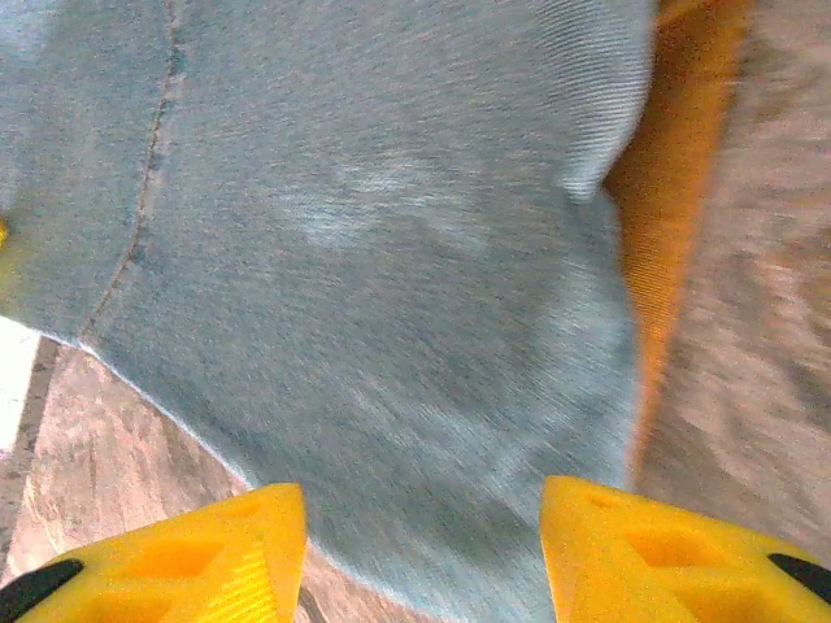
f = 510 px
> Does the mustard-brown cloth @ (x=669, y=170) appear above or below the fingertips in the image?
Above.
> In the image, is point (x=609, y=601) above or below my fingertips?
Below.
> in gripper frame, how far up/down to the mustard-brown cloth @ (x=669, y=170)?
Up: 4.6 centimeters.
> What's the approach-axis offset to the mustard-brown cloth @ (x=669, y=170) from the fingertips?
8.4 centimeters.
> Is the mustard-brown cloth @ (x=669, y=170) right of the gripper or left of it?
Right.
